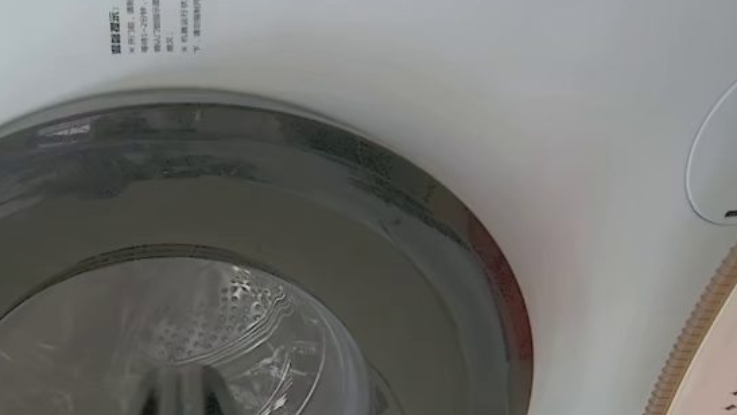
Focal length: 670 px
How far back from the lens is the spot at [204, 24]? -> 11.8 inches
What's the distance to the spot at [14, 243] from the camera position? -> 11.6 inches
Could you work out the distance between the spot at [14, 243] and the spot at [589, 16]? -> 11.9 inches
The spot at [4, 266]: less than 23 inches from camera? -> Yes
